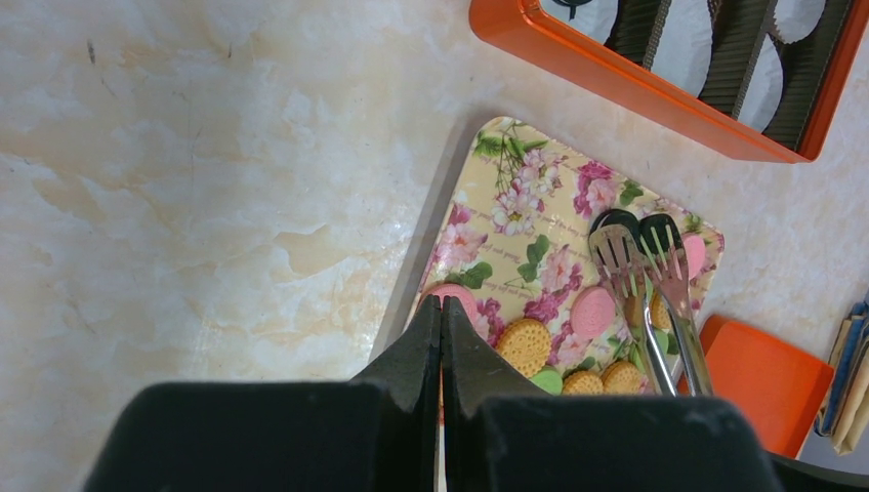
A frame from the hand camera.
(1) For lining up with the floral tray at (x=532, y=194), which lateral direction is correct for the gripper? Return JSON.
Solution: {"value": "right"}
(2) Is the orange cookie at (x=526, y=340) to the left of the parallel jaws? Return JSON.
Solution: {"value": false}
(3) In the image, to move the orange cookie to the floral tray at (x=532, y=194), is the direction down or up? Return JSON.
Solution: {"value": "up"}
